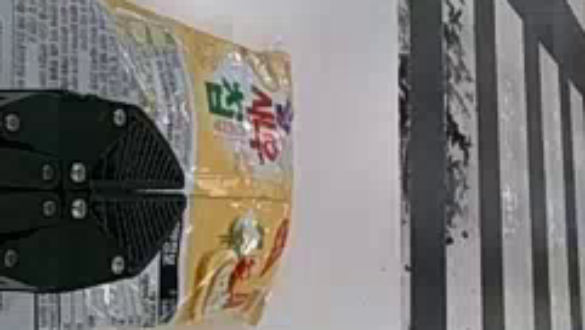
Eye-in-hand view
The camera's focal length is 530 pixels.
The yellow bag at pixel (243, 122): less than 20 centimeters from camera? No.
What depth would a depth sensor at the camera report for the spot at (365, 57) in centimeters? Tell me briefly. It's about 52.8 centimeters away.
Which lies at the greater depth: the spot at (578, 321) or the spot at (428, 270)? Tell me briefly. The spot at (578, 321) lies farther out.
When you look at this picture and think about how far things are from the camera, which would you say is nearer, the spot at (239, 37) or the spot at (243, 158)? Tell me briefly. I'd say the spot at (243, 158).
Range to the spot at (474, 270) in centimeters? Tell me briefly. 250.7 centimeters from the camera.
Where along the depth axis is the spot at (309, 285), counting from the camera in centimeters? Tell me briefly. 42.2 centimeters, roughly.
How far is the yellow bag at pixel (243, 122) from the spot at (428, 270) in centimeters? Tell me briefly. Somewhere around 199.5 centimeters.
